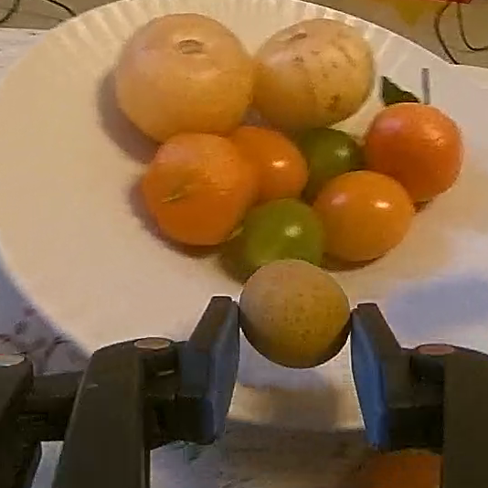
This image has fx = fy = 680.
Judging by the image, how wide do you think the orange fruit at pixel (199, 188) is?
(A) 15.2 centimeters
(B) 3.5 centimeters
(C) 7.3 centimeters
B
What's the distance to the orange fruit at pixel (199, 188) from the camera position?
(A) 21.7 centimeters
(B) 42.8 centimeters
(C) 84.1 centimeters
A
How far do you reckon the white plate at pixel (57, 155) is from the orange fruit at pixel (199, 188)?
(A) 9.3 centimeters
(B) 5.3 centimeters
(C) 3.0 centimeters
B
